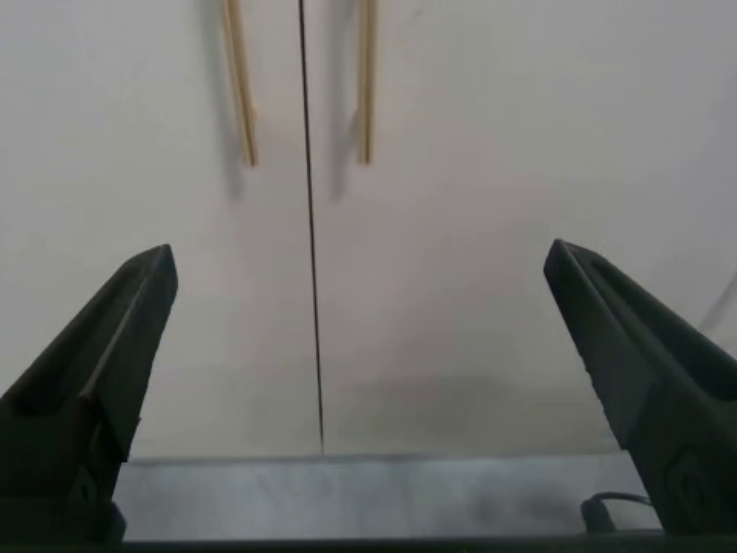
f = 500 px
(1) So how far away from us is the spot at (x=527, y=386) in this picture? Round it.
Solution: 62 centimetres
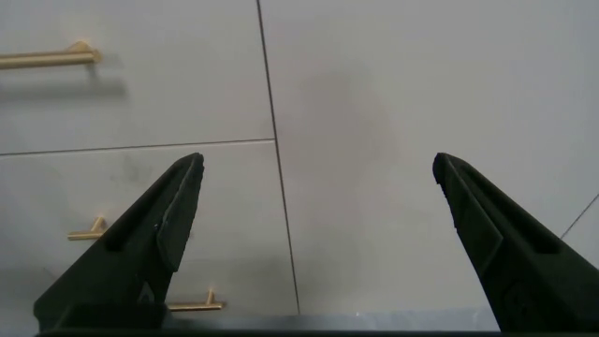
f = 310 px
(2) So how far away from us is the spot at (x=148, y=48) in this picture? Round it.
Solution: 27 centimetres
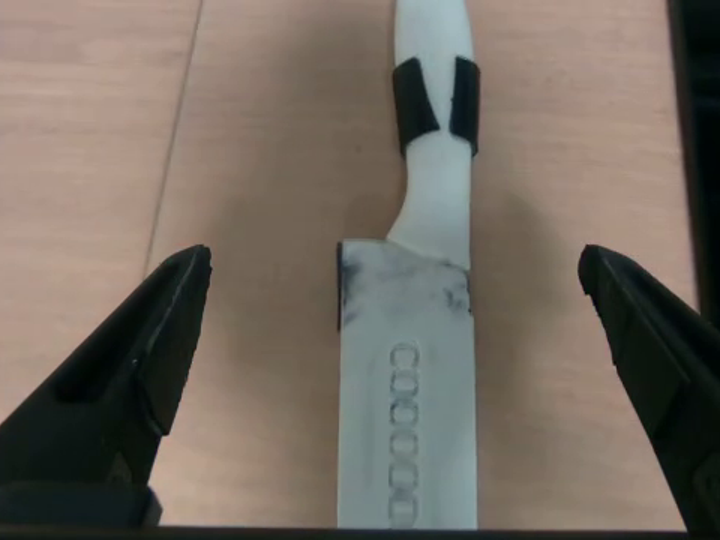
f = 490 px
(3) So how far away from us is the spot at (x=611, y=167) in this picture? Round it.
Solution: 19 centimetres
